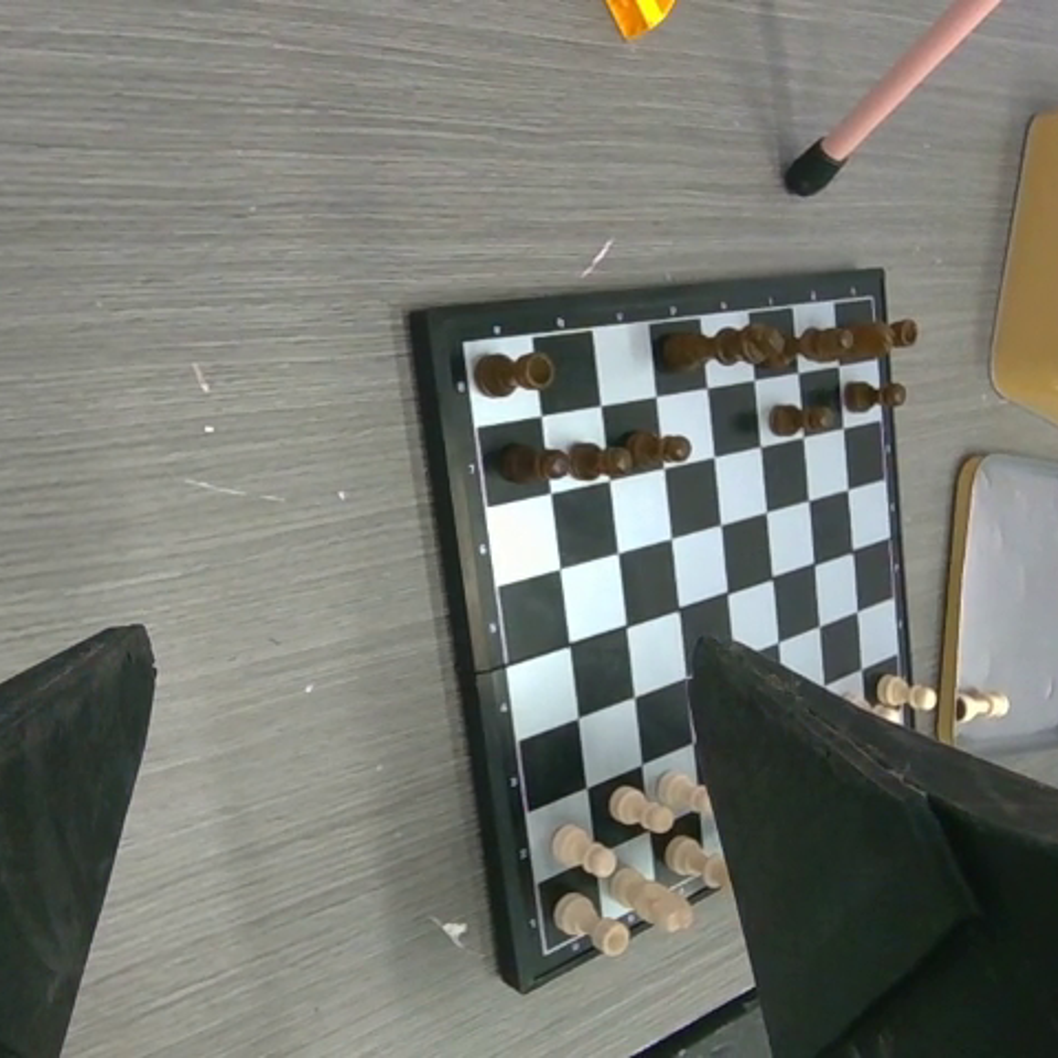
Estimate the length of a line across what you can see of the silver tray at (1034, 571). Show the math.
Actual size ≈ 18.6 cm
Edges: (1017, 749), (1045, 464)
Size in the image = √((1045 − 1017)² + (749 − 464)²) = 286 px
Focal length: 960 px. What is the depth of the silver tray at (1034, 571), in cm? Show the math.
Depth = focal length × actual size / size in the image = 960 × 18.6 / 286 = 62.4 cm
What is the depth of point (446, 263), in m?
0.377
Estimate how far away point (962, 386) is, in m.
0.563
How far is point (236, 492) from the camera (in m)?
0.338
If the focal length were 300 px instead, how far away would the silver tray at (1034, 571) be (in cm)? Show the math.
Depth = focal length × actual size / size in the image = 300 × 18.6 / 286 = 19.5 cm
